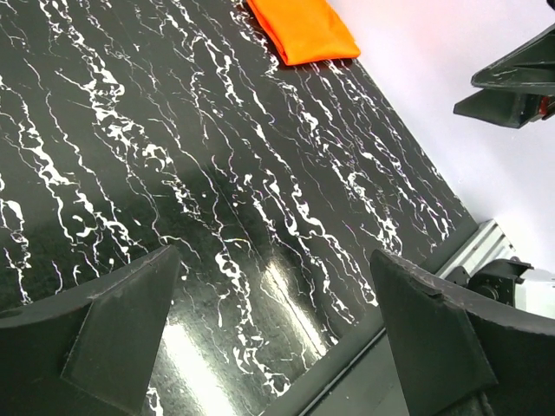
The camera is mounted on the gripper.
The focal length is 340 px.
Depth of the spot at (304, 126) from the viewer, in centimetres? The spot at (304, 126) sits about 65.1 cm away.
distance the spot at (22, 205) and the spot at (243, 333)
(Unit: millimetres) Roughly 310 mm.
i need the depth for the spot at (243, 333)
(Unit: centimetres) About 44.7 cm from the camera.
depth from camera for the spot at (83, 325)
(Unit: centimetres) About 7.8 cm from the camera.
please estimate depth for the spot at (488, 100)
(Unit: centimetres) 42.1 cm or so.
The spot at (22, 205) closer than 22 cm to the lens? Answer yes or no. no
